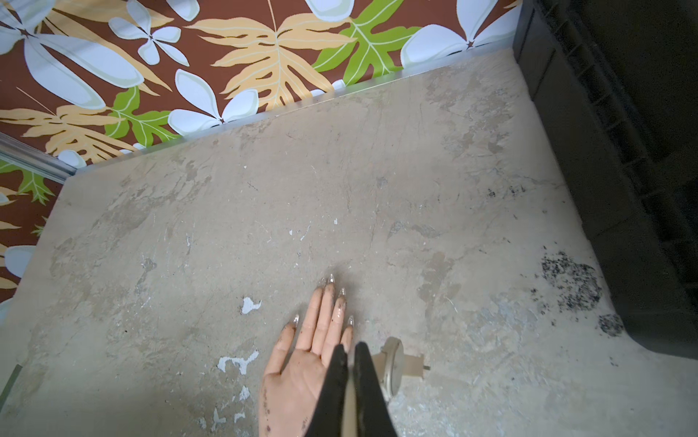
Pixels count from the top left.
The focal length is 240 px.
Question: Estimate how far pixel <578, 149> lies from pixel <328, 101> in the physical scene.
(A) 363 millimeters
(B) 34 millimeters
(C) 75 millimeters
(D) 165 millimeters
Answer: A

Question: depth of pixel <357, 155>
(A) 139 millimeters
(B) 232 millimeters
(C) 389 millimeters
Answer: C

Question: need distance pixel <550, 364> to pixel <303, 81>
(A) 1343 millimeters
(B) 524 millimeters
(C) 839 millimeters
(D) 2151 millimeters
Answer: B

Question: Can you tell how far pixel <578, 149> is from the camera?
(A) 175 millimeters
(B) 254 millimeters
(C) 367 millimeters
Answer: B

